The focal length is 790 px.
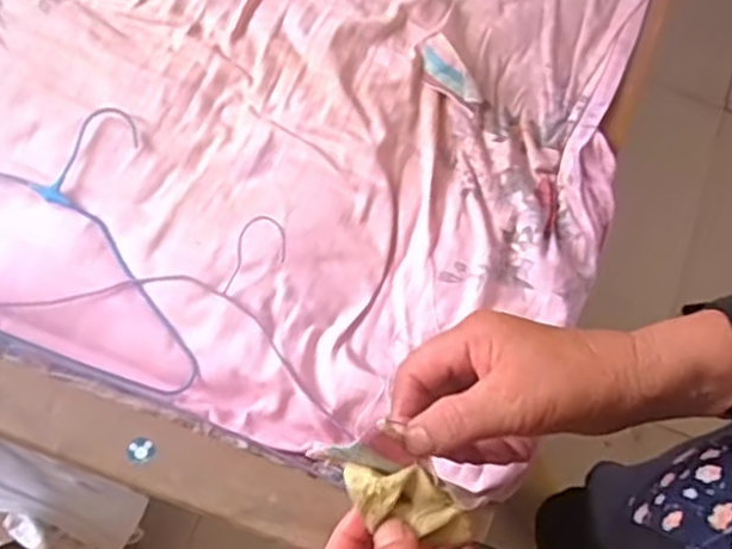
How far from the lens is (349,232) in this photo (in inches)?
32.20

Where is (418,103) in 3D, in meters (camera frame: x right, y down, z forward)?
(0.058, -0.190, 0.870)

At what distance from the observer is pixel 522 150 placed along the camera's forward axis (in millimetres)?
878

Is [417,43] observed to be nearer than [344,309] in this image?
No

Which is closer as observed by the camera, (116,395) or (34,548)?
(116,395)

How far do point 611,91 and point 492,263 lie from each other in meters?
0.277

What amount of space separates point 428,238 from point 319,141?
0.505 ft

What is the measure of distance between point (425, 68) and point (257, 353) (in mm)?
370

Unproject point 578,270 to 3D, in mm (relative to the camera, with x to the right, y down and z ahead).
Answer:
(225, -4, 825)

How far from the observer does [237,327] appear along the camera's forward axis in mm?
765

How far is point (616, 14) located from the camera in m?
0.954

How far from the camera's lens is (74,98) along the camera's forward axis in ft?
2.769

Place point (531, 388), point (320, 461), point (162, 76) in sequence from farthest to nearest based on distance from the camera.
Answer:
point (162, 76)
point (320, 461)
point (531, 388)

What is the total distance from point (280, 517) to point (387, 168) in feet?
1.321

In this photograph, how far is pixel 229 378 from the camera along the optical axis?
30.03 inches

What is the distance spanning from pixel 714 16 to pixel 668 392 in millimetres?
2020

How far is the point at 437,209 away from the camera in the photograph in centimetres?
83.4

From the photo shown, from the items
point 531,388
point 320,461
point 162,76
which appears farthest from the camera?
point 162,76

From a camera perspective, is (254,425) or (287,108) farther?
(287,108)

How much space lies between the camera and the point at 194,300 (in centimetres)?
77.2

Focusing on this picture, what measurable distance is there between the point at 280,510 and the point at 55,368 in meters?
0.326

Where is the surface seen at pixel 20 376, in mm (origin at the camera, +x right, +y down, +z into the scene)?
(-248, 74, 579)

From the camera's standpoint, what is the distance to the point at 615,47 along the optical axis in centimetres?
94.1
